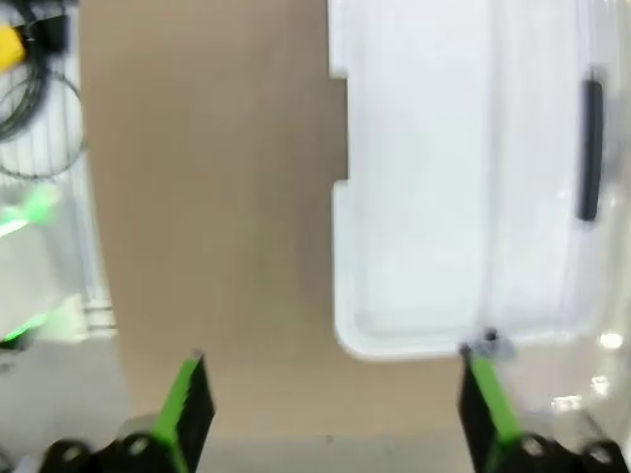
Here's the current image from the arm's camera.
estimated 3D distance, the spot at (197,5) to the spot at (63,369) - 151.9 cm.
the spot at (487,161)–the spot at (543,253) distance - 12.2 cm.
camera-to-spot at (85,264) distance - 59.0 cm.
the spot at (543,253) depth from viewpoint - 44.9 cm.
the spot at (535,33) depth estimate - 38.8 cm.
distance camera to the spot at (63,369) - 145.4 cm.
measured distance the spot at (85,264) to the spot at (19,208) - 12.7 cm.
